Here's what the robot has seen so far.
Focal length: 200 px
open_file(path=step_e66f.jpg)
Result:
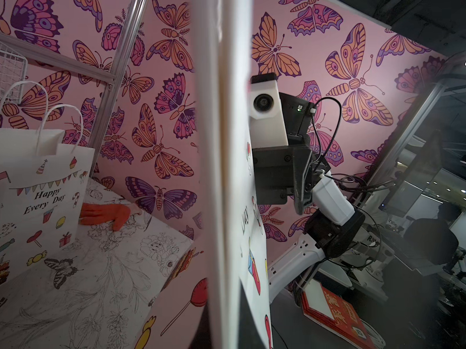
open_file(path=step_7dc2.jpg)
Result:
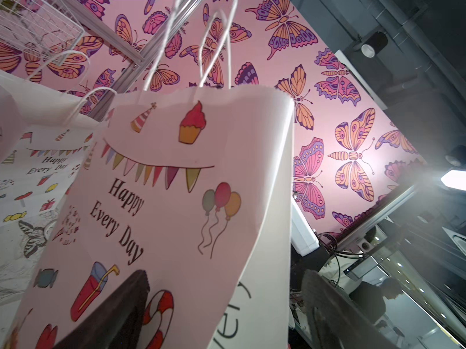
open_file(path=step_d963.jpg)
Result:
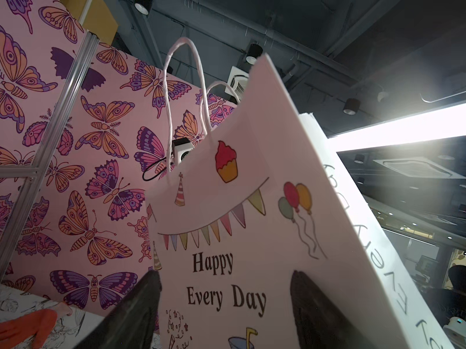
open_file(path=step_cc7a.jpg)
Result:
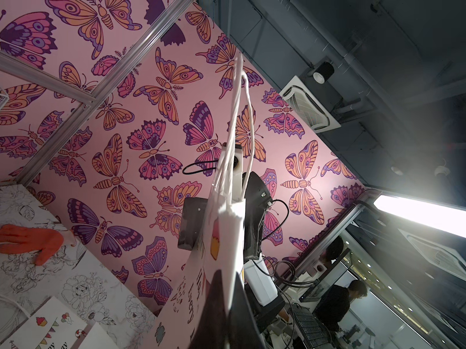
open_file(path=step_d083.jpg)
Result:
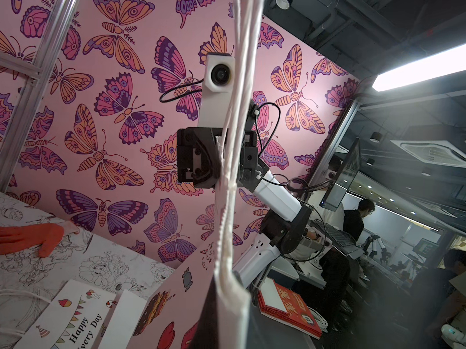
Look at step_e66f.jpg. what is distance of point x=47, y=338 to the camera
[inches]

~14.0 inches

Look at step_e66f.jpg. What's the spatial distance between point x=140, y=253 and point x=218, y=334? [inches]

~25.4 inches

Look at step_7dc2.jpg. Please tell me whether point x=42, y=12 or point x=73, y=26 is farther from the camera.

point x=73, y=26

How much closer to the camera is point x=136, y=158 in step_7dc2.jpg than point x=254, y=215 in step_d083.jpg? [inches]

26.2 inches

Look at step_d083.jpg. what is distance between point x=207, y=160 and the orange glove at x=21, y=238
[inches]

~25.8 inches

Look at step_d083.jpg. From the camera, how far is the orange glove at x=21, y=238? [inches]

~20.3 inches

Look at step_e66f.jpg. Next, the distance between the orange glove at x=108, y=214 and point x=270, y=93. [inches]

~27.2 inches

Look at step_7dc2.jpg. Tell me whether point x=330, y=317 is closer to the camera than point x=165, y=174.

yep

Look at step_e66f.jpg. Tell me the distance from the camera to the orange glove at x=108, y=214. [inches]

~26.3 inches

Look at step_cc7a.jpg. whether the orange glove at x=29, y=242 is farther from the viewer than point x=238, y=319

yep

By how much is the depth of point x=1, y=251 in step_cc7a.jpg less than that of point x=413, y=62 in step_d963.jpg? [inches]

48.7 inches

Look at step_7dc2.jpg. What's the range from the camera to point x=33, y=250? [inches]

~16.4 inches

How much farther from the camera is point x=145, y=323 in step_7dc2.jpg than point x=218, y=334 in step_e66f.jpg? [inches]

1.0 inches

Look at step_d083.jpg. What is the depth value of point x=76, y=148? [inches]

~26.4 inches

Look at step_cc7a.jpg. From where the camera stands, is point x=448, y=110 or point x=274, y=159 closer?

point x=274, y=159

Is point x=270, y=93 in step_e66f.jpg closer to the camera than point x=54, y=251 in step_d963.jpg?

yep

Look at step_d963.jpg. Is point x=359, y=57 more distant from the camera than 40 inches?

yep

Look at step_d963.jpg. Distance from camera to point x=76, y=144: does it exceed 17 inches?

yep

